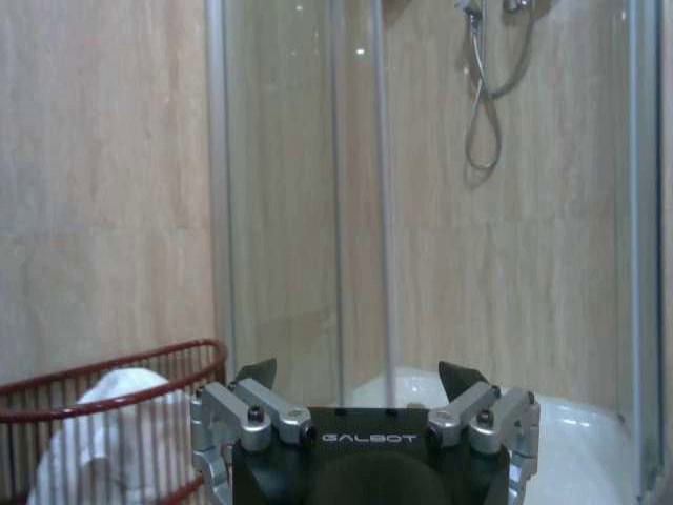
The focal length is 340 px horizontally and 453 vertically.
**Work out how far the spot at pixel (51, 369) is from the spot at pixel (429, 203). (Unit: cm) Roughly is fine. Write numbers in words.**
One hundred twenty-two centimetres.

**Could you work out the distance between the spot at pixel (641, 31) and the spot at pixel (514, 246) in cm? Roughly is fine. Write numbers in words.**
Sixty-four centimetres.

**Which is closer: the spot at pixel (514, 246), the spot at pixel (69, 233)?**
The spot at pixel (69, 233).

